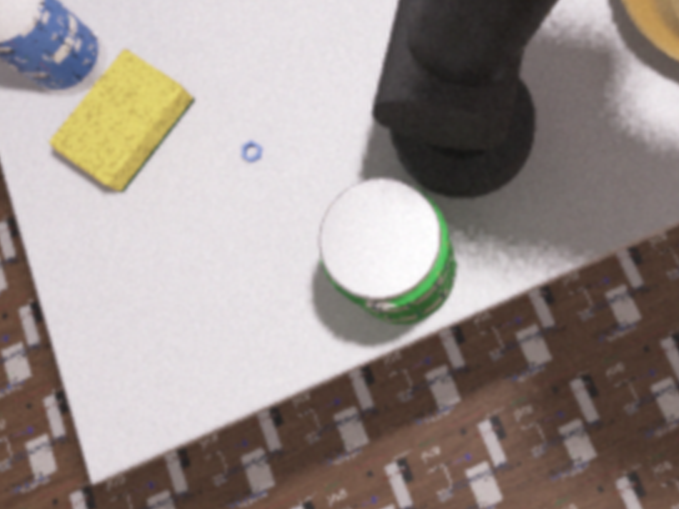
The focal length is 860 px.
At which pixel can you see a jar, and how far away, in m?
(388, 250), 0.546 m

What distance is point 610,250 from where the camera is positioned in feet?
2.166

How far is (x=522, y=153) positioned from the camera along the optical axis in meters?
0.651

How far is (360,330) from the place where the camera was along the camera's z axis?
0.686 metres

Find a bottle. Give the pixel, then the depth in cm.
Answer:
(11, 16), 63.6 cm

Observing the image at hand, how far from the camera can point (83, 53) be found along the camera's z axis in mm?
729

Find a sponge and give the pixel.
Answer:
(123, 121)

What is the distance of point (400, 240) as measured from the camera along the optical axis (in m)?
0.546

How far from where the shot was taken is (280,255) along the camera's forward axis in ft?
2.323
